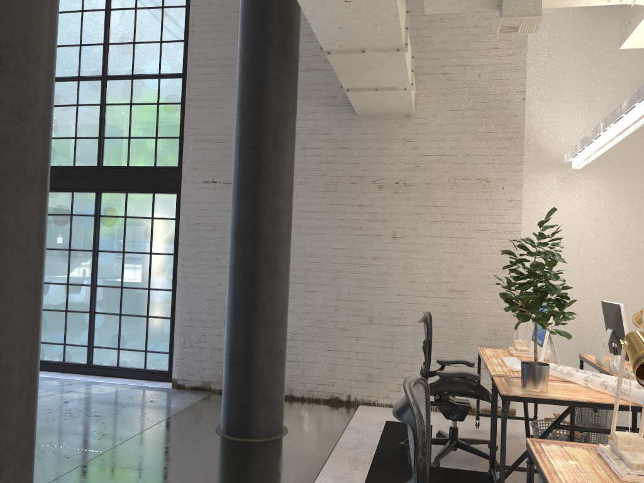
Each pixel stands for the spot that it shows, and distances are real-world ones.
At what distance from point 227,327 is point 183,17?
4.05 metres

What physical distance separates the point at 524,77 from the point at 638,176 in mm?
1432

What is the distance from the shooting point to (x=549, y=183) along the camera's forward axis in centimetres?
543

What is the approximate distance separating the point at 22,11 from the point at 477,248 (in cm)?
463

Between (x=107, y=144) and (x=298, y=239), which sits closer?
(x=298, y=239)

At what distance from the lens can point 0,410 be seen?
1.64 meters

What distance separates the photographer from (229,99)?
6.14m

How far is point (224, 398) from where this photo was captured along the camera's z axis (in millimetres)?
4616

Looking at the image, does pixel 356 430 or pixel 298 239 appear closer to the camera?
pixel 356 430

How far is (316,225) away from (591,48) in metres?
3.20

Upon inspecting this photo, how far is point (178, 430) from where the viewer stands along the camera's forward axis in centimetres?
465

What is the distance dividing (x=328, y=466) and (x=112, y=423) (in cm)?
202

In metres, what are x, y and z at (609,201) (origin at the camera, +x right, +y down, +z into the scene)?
(2.74, -0.46, 5.32)

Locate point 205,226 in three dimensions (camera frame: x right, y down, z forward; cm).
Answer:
(-128, -26, 615)

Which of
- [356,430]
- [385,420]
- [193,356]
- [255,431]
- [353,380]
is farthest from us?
[193,356]

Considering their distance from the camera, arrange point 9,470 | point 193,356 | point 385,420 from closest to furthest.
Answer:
point 9,470, point 385,420, point 193,356

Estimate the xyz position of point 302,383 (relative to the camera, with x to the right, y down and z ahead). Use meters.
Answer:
(-0.20, 1.40, 5.86)

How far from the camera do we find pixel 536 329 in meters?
3.30

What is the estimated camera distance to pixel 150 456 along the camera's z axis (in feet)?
13.1

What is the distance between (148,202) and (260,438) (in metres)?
3.39

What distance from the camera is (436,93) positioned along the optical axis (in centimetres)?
568

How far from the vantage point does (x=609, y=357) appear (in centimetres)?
469
